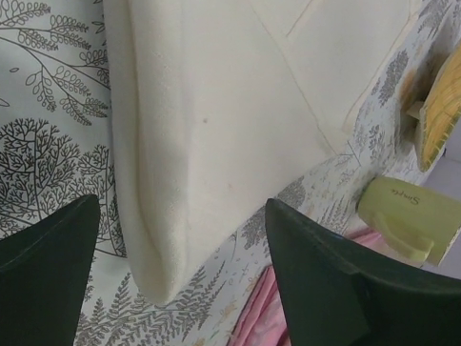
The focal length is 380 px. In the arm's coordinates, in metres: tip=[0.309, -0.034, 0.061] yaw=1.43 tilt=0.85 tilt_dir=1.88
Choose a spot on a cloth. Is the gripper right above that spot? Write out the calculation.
Cloth: pixel (250, 58)
Spot straight below the gripper: (153, 188)
Error right in the picture ≈ 0.084 m
Error up in the picture ≈ 0.035 m
Picture right, in the arm's axes = (cos(yaw), sin(yaw)) = (cos(1.43), sin(1.43)) = (0.140, 0.990)
Picture up, in the arm's axes = (-sin(yaw), cos(yaw)) = (-0.990, 0.140)
Move = error right * picture right + error up * picture up = 0.084 * (0.140, 0.990) + 0.035 * (-0.990, 0.140) = (-0.023, 0.088) m
Goal = tip + move = (0.309, -0.034) + (-0.023, 0.088) = (0.286, 0.054) m
Distance to move = sqrt((-0.023)^2 + 0.088^2) = 0.091 m
Lined up (within 0.02 m)? 0.091 >= 0.02, so no
